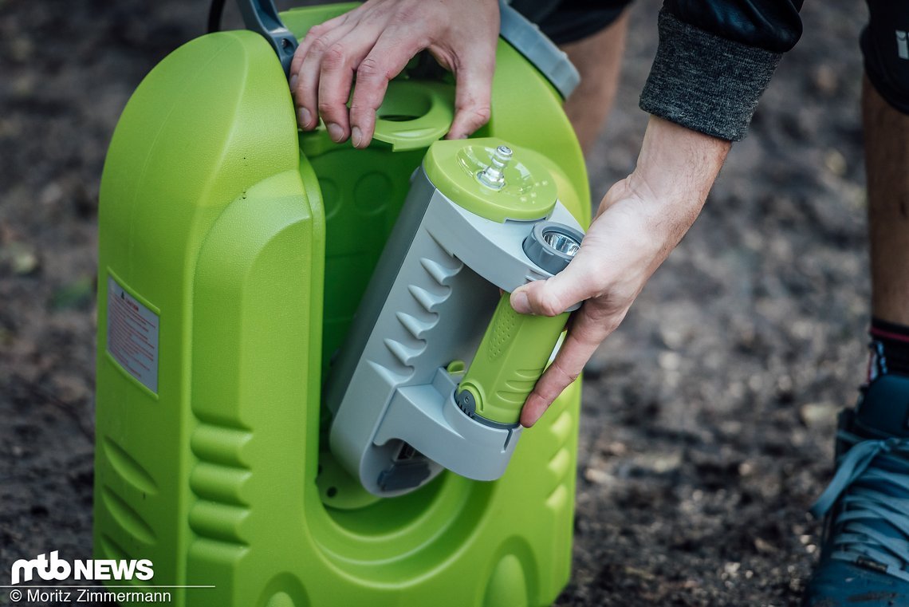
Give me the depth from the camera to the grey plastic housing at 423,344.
108.1 cm

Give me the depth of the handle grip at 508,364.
103.2 cm

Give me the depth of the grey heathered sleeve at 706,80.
101.5 cm

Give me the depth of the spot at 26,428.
148.7 cm

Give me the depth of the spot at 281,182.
103.5 cm

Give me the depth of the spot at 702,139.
102.1 cm

